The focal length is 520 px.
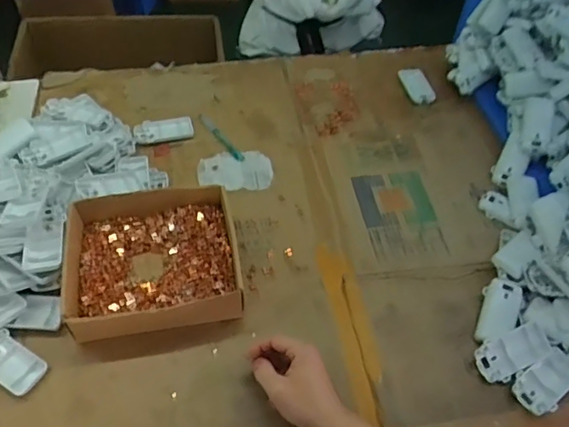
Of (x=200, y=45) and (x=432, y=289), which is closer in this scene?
(x=432, y=289)

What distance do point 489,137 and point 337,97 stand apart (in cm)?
26.6

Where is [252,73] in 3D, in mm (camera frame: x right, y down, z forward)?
(-60, -260, 973)

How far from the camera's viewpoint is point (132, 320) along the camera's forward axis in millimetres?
623

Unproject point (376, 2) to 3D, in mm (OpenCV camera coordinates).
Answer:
(203, -464, 1154)

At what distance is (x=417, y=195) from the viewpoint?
0.82m

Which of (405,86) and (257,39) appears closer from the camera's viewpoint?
(405,86)

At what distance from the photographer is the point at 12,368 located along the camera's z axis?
2.021 feet

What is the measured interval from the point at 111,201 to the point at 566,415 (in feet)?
2.13

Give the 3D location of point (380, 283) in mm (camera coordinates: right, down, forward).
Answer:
(133, 97, 719)

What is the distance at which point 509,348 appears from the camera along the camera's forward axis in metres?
0.67

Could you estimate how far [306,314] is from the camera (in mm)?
683

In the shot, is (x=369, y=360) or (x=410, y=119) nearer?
(x=369, y=360)

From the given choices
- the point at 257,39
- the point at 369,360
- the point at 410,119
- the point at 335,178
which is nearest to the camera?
the point at 369,360

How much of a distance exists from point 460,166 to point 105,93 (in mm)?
627

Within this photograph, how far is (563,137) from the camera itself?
0.77 m

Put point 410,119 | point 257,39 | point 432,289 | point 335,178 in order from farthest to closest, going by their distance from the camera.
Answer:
point 257,39
point 410,119
point 335,178
point 432,289

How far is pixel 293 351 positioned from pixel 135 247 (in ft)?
0.92

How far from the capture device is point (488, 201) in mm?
801

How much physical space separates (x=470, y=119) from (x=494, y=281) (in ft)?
0.97

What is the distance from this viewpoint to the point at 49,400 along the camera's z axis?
60.6 centimetres

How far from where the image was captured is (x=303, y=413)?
0.56 metres

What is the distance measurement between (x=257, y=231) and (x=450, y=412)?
0.35 metres
